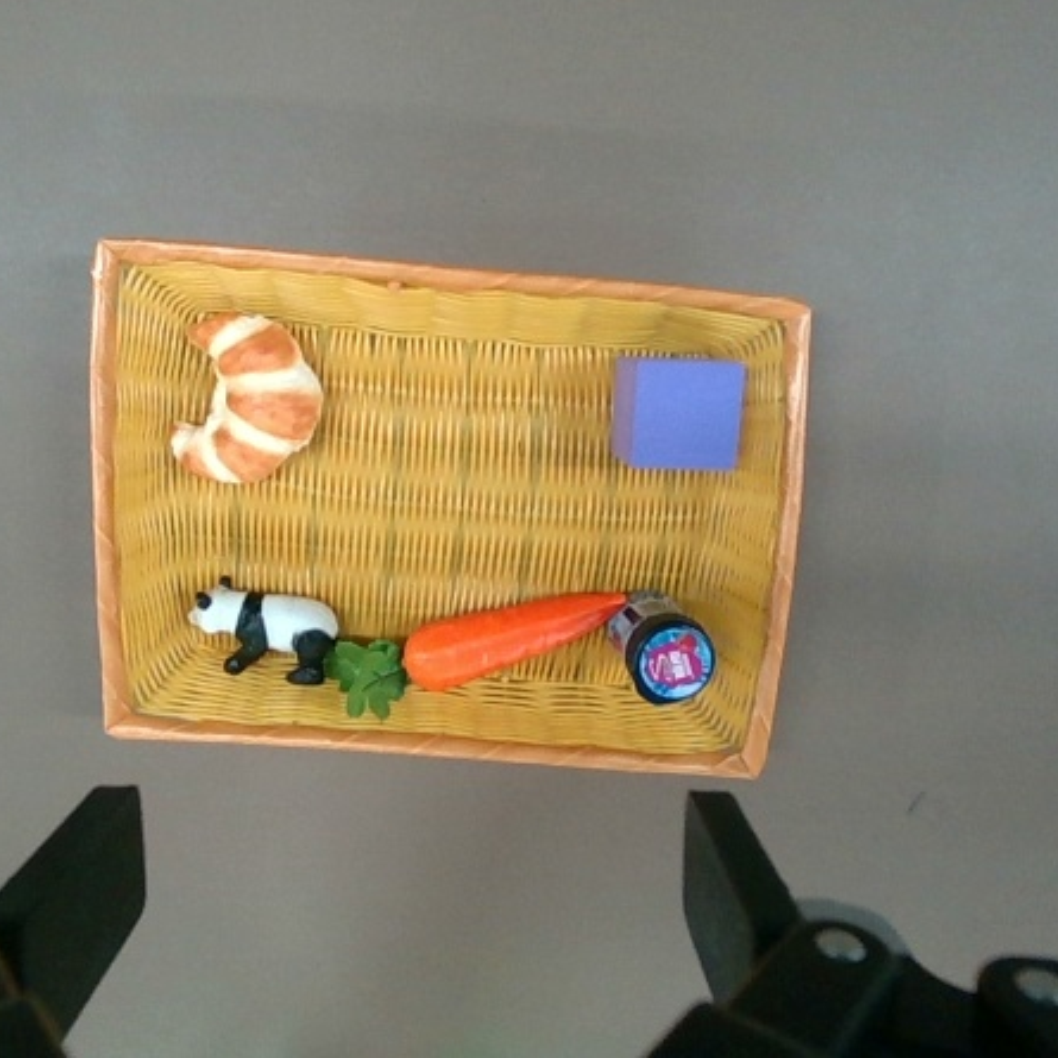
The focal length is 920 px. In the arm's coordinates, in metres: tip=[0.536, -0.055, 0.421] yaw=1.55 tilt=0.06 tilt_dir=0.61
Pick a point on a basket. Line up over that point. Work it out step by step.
Basket: at (460, 486)
Going straight down, the gripper lands at: (432, 507)
Error right in the picture ≈ 0.018 m
Error up in the picture ≈ 0.013 m
Picture right, in the arm's axes = (cos(yaw), sin(yaw)) = (cos(1.55), sin(1.55)) = (0.021, 1.000)
Picture up, in the arm's axes = (-sin(yaw), cos(yaw)) = (-1.000, 0.021)
Move = error right × picture right + error up × picture up = 0.018 × (0.021, 1.000) + 0.013 × (-1.000, 0.021) = (-0.013, 0.018) m
Target = tip + move = (0.536, -0.055) + (-0.013, 0.018) = (0.523, -0.037) m
Length of the move = √((-0.013)² + 0.018²) = 0.022 m
Lined up before moving (within 0.02 m)? 0.022 ≥ 0.02, so no
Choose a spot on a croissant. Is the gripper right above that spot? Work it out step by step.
Croissant: at (265, 402)
Going straight down, the gripper lands at: (432, 507)
Error right in the picture ≈ -0.091 m
Error up in the picture ≈ 0.069 m
Picture right, in the arm's axes = (cos(yaw), sin(yaw)) = (cos(1.55), sin(1.55)) = (0.021, 1.000)
Picture up, in the arm's axes = (-sin(yaw), cos(yaw)) = (-1.000, 0.021)
Move = error right × picture right + error up × picture up = -0.091 × (0.021, 1.000) + 0.069 × (-1.000, 0.021) = (-0.071, -0.090) m
Target = tip + move = (0.536, -0.055) + (-0.071, -0.090) = (0.465, -0.145) m
Length of the move = √((-0.071)² + (-0.090)²) = 0.115 m
Lined up (within 0.02 m)? 0.115 ≥ 0.02, so no
